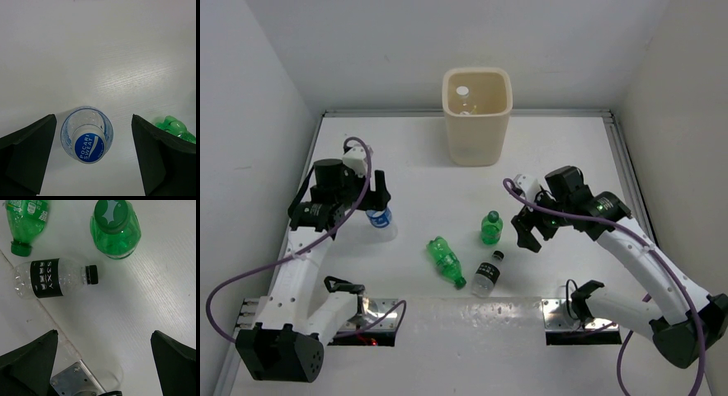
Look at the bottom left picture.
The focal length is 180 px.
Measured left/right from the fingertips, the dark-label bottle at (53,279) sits 0.077 metres to the left.
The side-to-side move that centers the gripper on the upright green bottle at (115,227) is 0.010 metres to the right.
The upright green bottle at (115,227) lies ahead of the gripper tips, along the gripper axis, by 0.068 metres.
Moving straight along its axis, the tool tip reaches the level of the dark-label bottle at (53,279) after 0.125 metres.
